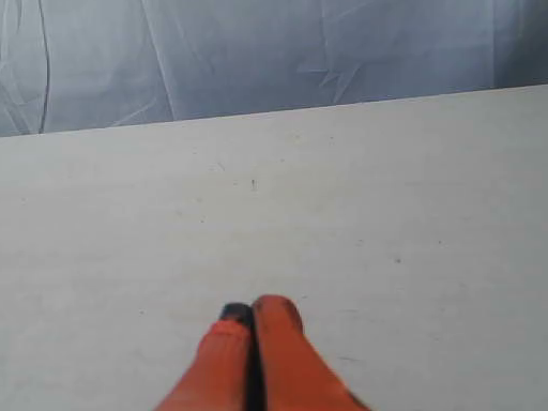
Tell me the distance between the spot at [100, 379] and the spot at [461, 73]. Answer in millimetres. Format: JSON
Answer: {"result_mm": 646}
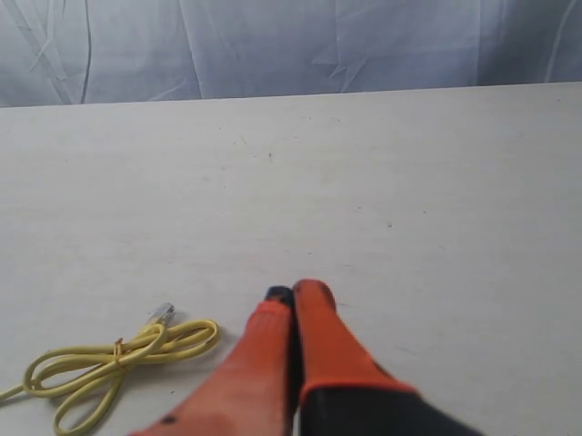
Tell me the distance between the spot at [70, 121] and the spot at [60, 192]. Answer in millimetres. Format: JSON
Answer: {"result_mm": 207}
